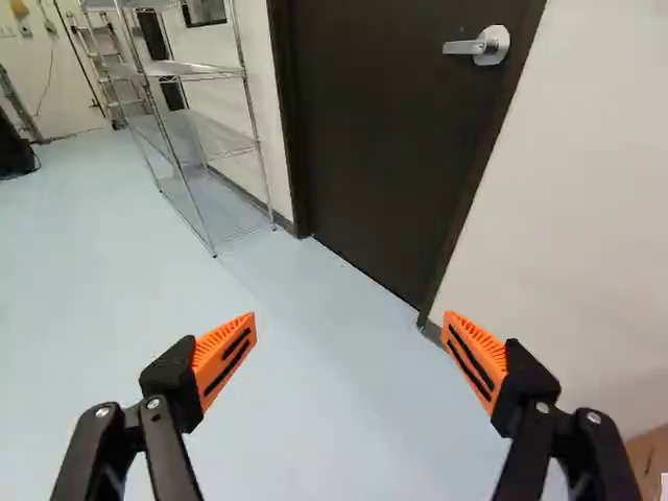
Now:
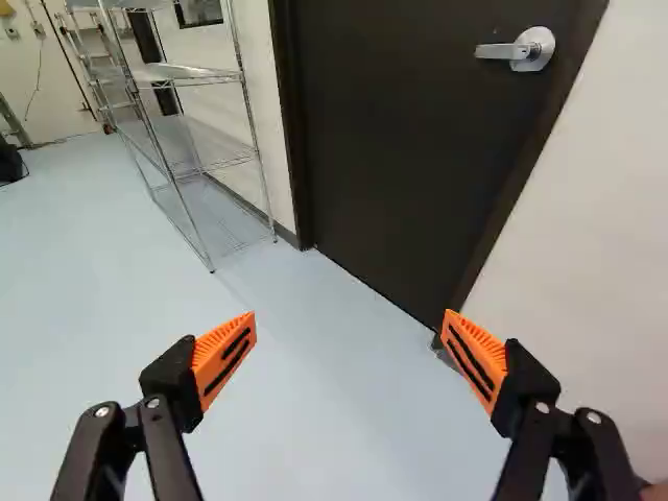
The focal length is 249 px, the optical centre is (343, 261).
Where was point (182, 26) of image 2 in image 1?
[188, 26]
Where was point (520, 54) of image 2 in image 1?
[478, 50]
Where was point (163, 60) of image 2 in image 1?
[170, 57]
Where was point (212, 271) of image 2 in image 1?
[214, 256]
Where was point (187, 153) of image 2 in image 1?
[192, 146]
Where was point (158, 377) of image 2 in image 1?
on the gripper
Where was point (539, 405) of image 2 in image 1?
on the gripper
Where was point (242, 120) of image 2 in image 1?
[243, 114]
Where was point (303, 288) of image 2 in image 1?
[298, 272]
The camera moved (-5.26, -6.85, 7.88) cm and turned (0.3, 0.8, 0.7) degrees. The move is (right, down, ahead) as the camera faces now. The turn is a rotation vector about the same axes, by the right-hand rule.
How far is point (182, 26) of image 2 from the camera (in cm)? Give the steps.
Same point in image 1: (188, 26)
Lens distortion: too large to triangulate
Depth by eye ≈ 122.7 cm
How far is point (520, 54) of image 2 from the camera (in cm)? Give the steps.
Same point in image 1: (478, 50)
Lens distortion: small
With the camera's turn undone = (478, 50) rotated by (-0.3, -0.8, -0.7) degrees = (470, 52)
Parallax in x = 470 - 520 = -50 px
Pixels from centre = 470 - 343 = 127 px
Depth = (focal length * move right - pixels from centre * move ahead) / parallax = (249 * (-5.26) - 127 * 7.88) / (-50) = (-1309.74 - 1000.76) / (-50) = -2310.5 / (-50) = 46.2 cm
